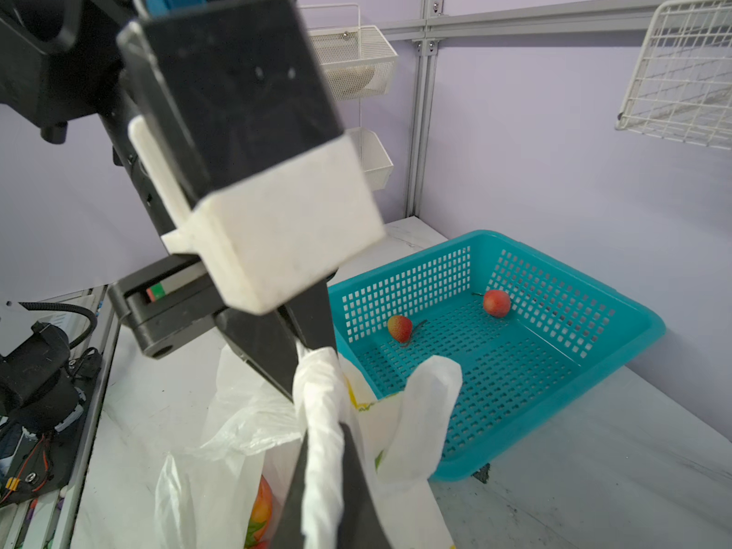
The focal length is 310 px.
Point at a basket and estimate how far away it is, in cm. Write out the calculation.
Pixel: (557, 303)
Opposite edges: (438, 250), (553, 411)
Apparent size = √((553 − 438)² + (411 − 250)²) = 198 px
Actual size ≈ 27.1 cm
Distance = focal length × actual size ÷ apparent size = 310 × 27.1 ÷ 198 = 42.4 cm
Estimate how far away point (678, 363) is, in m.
0.40
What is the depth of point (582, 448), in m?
0.36
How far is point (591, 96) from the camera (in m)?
0.42
